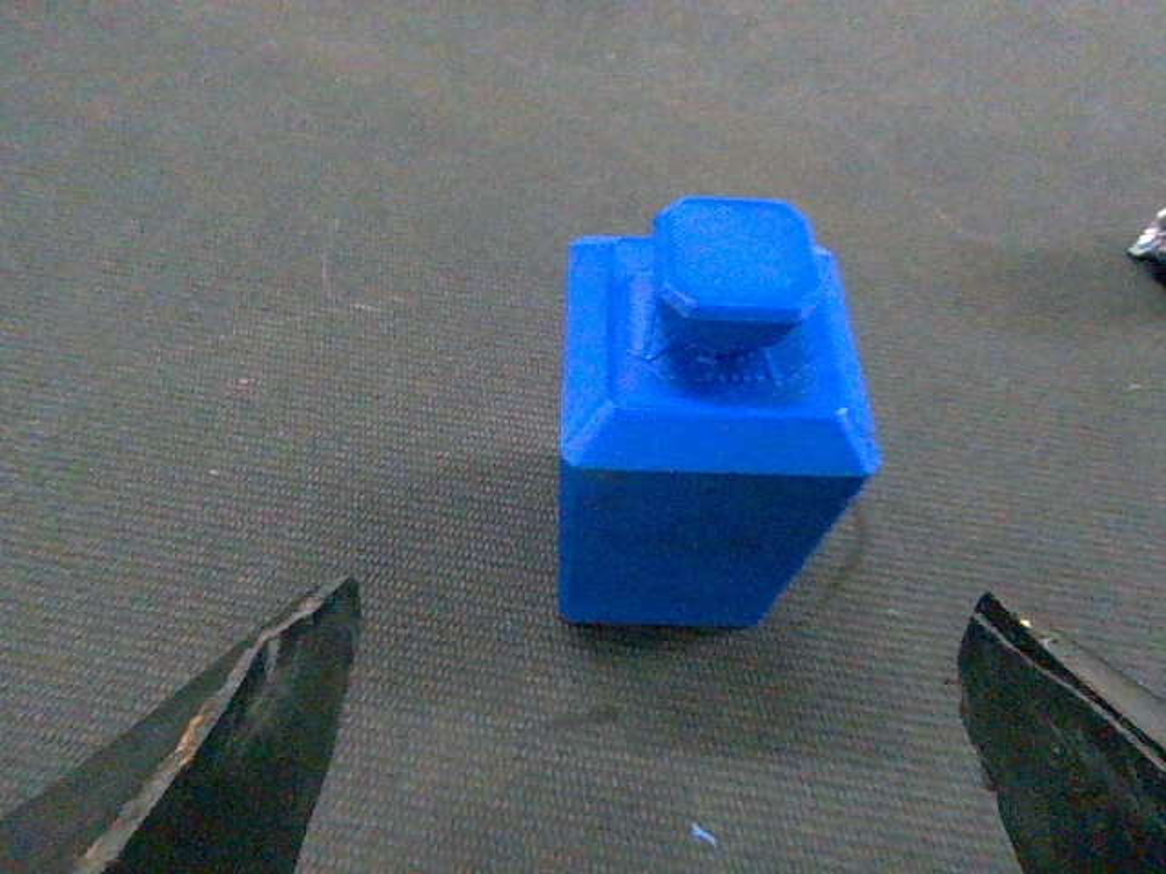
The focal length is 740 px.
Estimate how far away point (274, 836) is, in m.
0.081
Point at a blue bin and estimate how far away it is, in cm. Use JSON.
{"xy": [718, 447], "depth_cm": 10.5}
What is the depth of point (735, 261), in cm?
9.9
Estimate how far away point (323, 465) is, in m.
0.184
